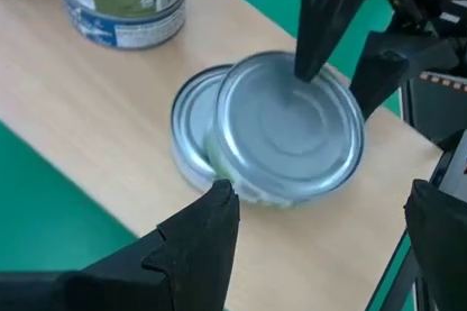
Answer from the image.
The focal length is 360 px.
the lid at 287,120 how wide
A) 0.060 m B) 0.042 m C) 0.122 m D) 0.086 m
D
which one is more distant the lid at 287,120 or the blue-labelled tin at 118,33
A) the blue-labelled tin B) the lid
A
